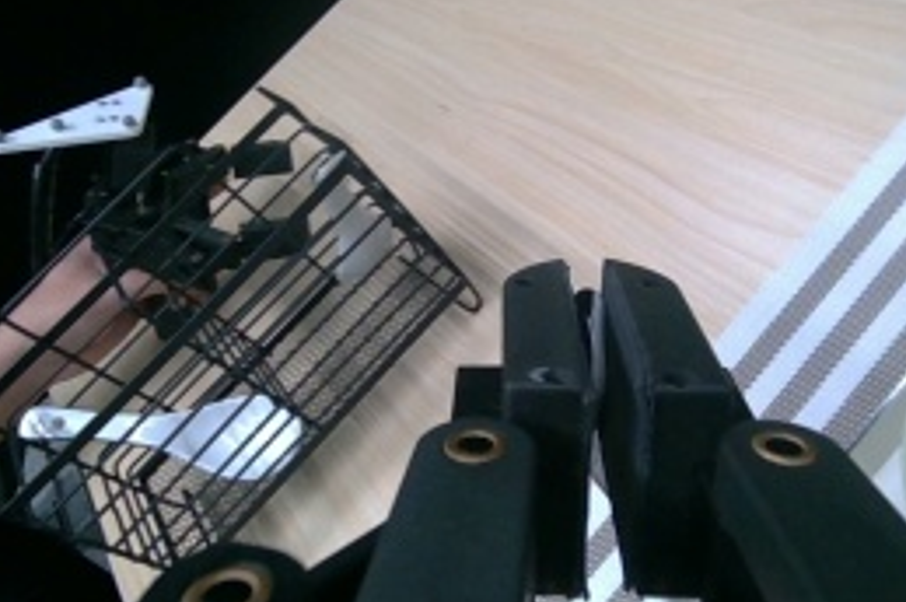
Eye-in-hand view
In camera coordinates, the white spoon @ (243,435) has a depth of 0.379 m.
